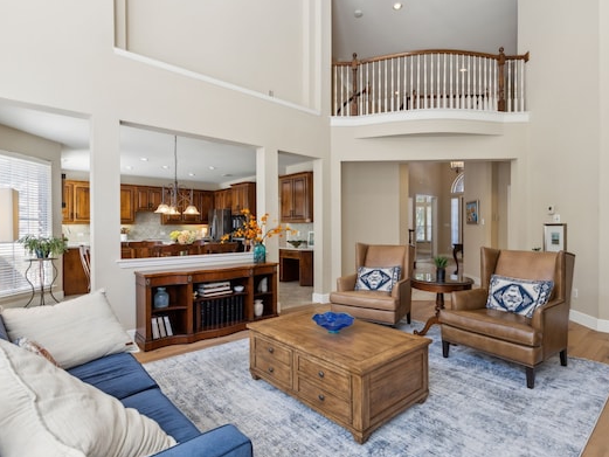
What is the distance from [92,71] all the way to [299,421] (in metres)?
3.62

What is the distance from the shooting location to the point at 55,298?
18.7 ft

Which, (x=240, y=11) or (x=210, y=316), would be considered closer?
(x=210, y=316)

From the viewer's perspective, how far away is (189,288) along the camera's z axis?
3.86 metres

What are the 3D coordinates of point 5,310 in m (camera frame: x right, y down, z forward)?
(-1.76, 0.48, 2.18)

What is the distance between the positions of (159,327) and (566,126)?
5489 millimetres

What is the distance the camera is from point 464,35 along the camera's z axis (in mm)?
6996

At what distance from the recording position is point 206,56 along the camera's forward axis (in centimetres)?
454

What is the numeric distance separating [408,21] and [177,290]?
6242 mm

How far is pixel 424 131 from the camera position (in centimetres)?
521

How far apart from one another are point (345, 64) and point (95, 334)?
5225mm

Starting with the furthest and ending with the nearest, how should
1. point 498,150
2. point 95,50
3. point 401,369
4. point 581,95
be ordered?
1. point 498,150
2. point 581,95
3. point 95,50
4. point 401,369

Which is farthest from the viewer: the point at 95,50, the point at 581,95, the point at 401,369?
the point at 581,95

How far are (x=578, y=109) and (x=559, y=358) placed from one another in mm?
3128

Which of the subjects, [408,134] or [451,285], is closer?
[451,285]

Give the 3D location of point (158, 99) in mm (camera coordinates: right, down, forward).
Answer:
(-1579, -1395, 3945)

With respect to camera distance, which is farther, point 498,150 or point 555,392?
point 498,150

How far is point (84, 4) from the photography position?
349 centimetres

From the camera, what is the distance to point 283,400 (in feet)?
8.33

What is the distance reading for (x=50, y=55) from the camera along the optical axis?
10.9ft

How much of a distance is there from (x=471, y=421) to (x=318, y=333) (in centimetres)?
112

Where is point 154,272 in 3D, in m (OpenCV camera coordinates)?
(-1.55, 0.46, 3.80)

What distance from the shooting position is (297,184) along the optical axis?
7.40m
